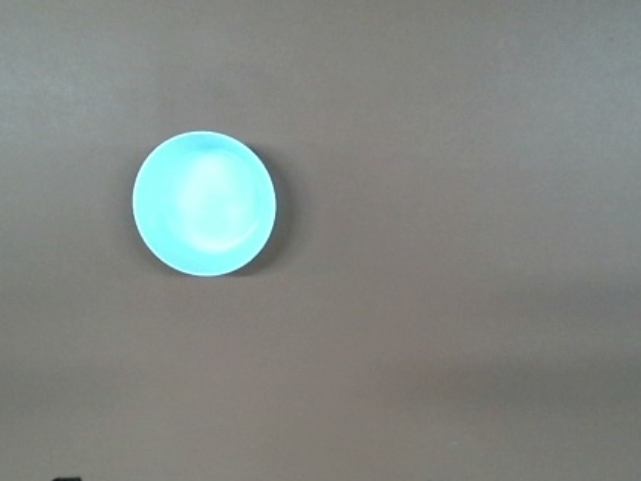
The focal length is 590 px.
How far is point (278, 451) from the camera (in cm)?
57.6
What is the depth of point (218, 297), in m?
0.55
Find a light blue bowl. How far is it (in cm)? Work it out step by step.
Pixel: (204, 203)
Endpoints: (132, 203), (277, 203)
Apparent size = 277 − 132 = 145 px
Real size ≈ 12.2 cm
Depth = focal length × real size / apparent size = 590 × 12.2 / 145 = 49.6 cm
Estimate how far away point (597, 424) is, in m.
0.56
